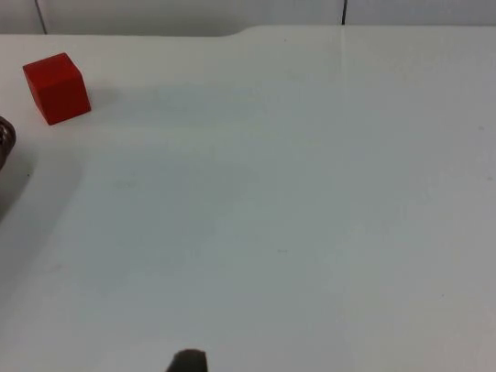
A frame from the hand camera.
The width of the red cube is 5 cm.
From the lens, the red cube is about 58 cm away.
